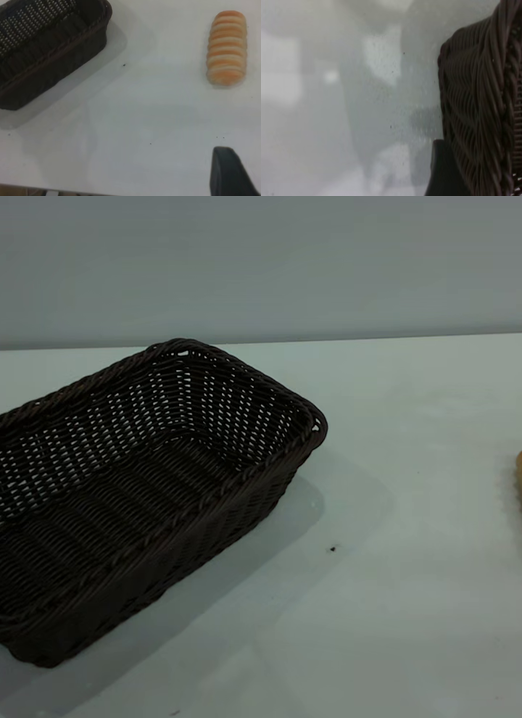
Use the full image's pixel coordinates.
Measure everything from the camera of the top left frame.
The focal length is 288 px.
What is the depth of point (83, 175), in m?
0.467
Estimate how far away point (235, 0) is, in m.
0.566
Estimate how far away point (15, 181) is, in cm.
49.2
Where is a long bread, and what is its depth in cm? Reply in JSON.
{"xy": [227, 46], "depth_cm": 47.7}
